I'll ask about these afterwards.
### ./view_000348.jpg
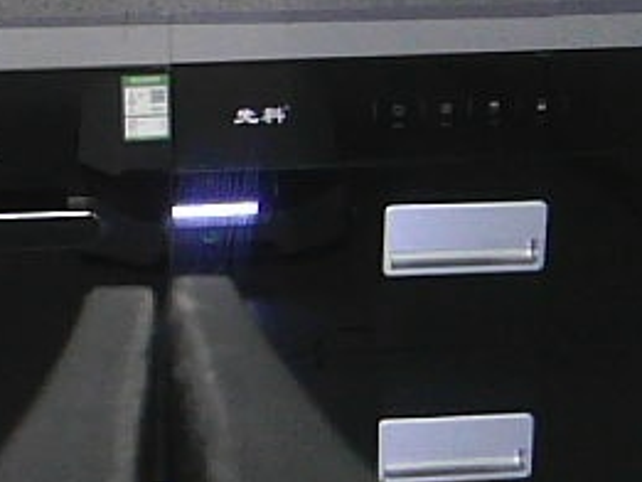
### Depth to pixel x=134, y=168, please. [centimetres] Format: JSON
{"answer_cm": 116}

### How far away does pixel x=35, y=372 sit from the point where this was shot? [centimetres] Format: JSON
{"answer_cm": 121}

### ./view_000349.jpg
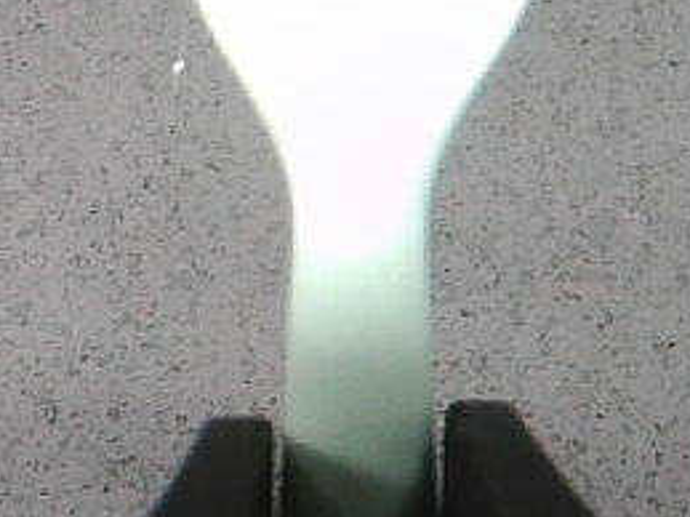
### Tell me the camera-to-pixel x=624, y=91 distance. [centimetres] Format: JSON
{"answer_cm": 46}

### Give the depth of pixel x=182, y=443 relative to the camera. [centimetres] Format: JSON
{"answer_cm": 41}

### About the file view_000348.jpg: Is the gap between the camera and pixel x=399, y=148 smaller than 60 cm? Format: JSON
{"answer": false}

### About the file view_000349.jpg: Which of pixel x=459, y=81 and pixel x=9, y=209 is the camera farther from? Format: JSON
{"answer": "pixel x=9, y=209"}

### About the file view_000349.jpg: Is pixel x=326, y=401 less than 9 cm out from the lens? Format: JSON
{"answer": false}

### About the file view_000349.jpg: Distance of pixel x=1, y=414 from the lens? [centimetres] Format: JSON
{"answer_cm": 42}

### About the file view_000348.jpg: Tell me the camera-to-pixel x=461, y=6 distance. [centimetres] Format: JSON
{"answer_cm": 115}

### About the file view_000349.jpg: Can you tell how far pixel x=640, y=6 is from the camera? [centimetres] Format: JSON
{"answer_cm": 48}

